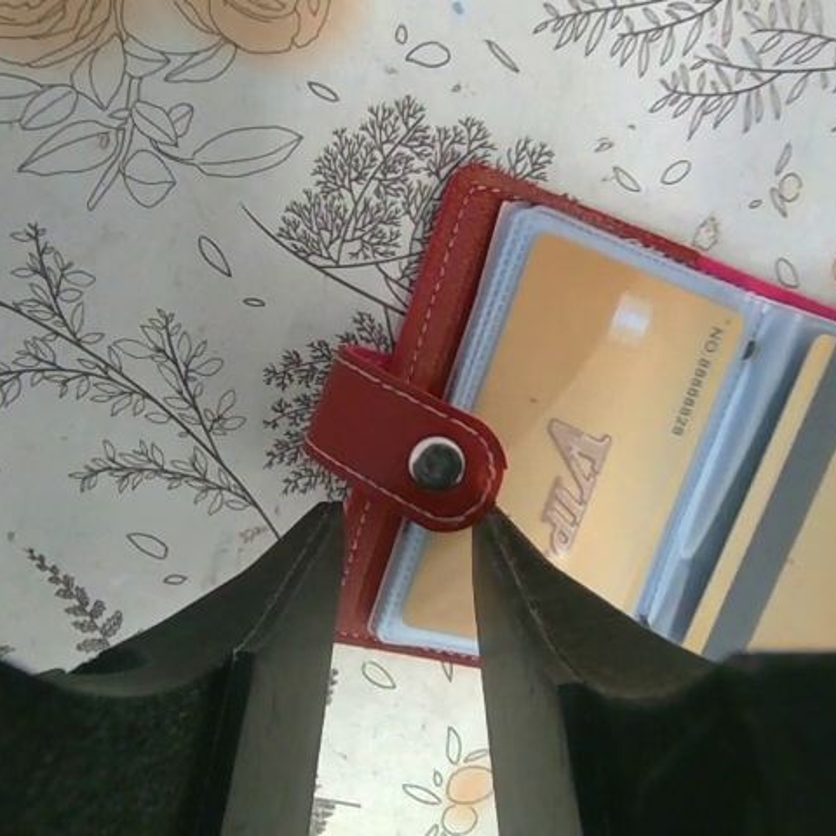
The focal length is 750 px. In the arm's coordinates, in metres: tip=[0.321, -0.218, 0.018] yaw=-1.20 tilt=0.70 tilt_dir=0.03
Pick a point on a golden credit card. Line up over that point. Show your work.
Golden credit card: at (613, 356)
Where the gripper would land: (401, 509)
Gap right in the picture ≈ 0.045 m
Gap up in the picture ≈ 0.031 m
Picture right, in the arm's axes = (cos(yaw), sin(yaw)) = (cos(-1.20), sin(-1.20)) = (0.362, -0.932)
Picture up, in the arm's axes = (-sin(yaw), cos(yaw)) = (0.932, 0.362)
Move = gap right × picture right + gap up × picture up = 0.045 × (0.362, -0.932) + 0.031 × (0.932, 0.362) = (0.045, -0.031) m
Goal = tip + move = (0.321, -0.218) + (0.045, -0.031) = (0.366, -0.249) m
Length of the move = √(0.045² + (-0.031)²) = 0.055 m
Lined up to begin with (within 0.02 m)? 0.055 ≥ 0.02, so no
